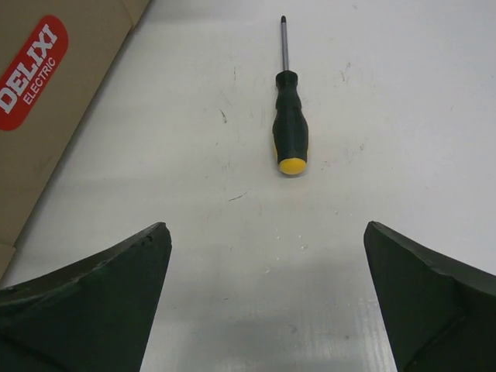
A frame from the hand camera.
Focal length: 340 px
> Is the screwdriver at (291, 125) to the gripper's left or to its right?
Right
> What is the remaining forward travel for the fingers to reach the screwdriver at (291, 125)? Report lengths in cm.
Approx. 9.5 cm
